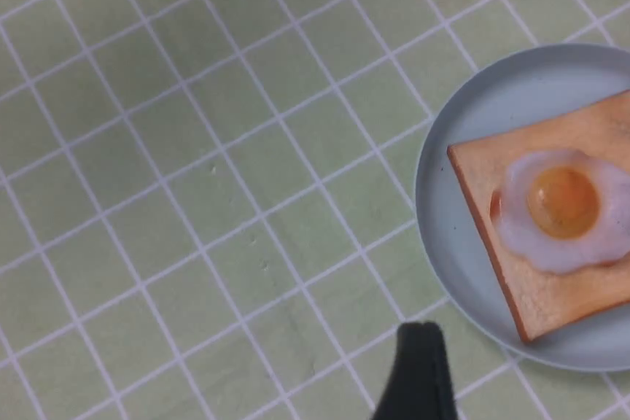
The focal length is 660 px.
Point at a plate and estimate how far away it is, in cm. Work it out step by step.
Pixel: (550, 79)
Edge pixels: (585, 44), (585, 370)
Size in the image = 370 − 44 = 326 px
True size ≈ 18.7 cm
Distance from the camera = focal length × true size ÷ size in the image = 660 × 18.7 ÷ 326 = 37.9 cm
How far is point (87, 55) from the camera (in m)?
0.41
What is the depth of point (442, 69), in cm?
40.9
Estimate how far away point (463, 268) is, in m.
0.38
